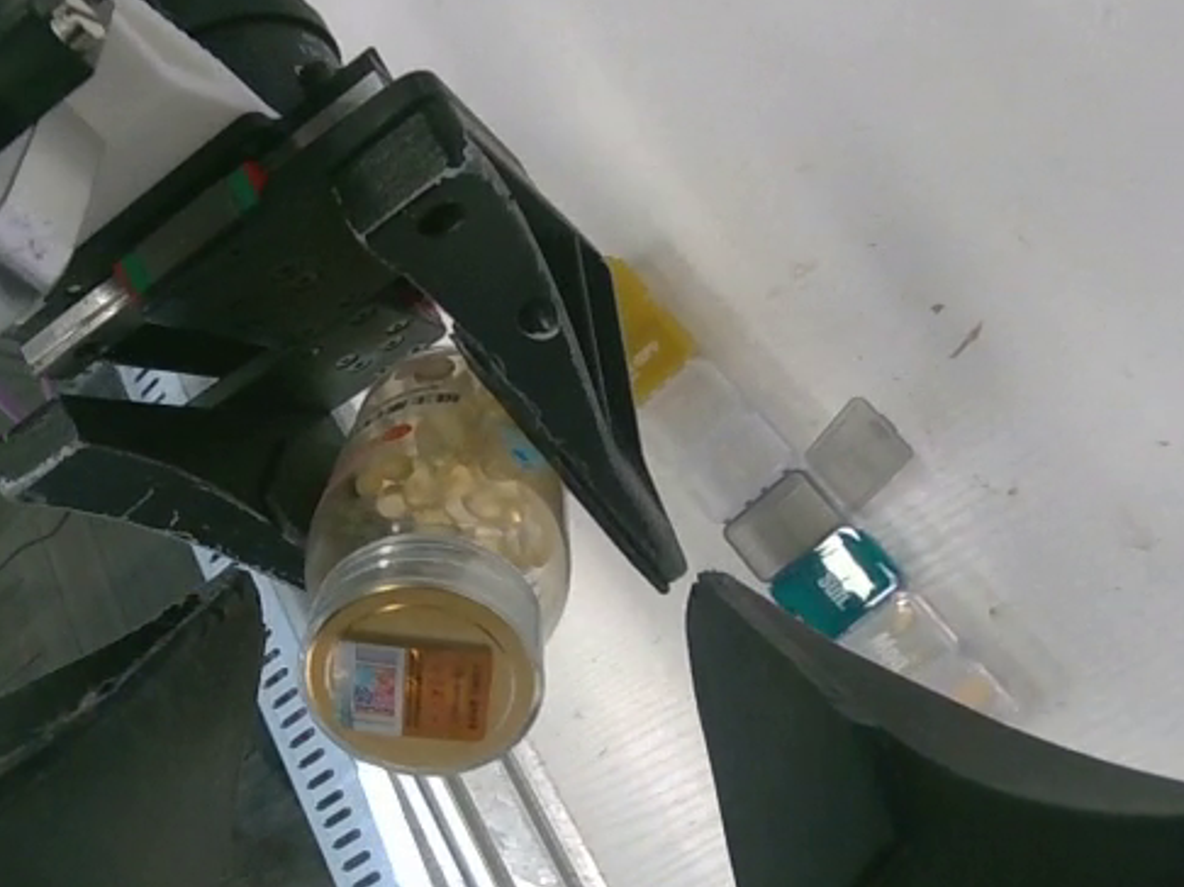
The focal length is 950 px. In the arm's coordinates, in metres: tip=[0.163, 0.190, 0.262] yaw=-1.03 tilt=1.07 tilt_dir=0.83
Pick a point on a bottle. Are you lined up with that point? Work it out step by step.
Bottle: at (437, 571)
Spot straight below the gripper: (504, 587)
Error right in the picture ≈ -0.004 m
Error up in the picture ≈ 0.003 m
Picture right, in the arm's axes = (cos(yaw), sin(yaw)) = (cos(-1.03), sin(-1.03)) = (0.515, -0.857)
Picture up, in the arm's axes = (-sin(yaw), cos(yaw)) = (0.857, 0.515)
Move = error right × picture right + error up × picture up = -0.004 × (0.515, -0.857) + 0.003 × (0.857, 0.515) = (0.001, 0.005) m
New position = tip + move = (0.163, 0.190) + (0.001, 0.005) = (0.164, 0.195) m
Length of the move = √(0.001² + 0.005²) = 0.005 m
Lined up (within 0.02 m)? 0.005 < 0.02, so yes
